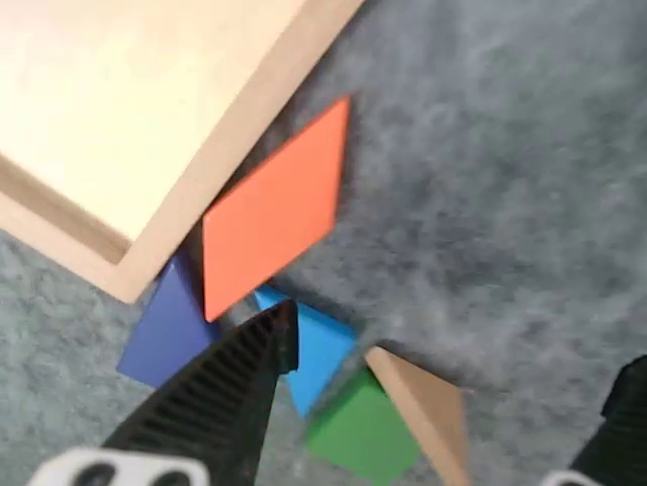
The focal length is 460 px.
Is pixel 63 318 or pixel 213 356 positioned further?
pixel 63 318

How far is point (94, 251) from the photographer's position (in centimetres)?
13.5

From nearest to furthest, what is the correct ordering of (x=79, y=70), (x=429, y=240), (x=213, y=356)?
(x=213, y=356)
(x=79, y=70)
(x=429, y=240)

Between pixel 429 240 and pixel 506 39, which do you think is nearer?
pixel 506 39

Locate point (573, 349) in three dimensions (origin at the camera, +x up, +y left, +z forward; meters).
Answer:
(-0.038, -0.086, 0.156)

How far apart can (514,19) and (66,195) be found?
5.09 inches

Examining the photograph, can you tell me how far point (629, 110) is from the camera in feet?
0.405

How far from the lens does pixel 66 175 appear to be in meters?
0.130

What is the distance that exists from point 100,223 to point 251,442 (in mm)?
82

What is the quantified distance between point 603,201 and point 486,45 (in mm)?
58

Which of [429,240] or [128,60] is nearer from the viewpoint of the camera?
[128,60]

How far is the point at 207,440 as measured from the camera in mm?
81

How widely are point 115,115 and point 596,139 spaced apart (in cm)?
13.1

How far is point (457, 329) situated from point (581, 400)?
0.190ft

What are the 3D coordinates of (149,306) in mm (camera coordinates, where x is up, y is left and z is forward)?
(-21, 52, 142)

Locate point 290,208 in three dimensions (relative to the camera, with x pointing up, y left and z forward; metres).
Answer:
(0.008, 0.008, 0.126)

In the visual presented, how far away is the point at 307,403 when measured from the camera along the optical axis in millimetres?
158

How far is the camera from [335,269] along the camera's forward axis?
5.68 inches

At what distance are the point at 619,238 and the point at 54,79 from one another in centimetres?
16.6

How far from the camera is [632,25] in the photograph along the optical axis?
114 millimetres

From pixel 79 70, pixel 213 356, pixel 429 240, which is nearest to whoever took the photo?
pixel 213 356

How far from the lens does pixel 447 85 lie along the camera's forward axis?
0.121 m

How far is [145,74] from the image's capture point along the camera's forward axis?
0.119 metres
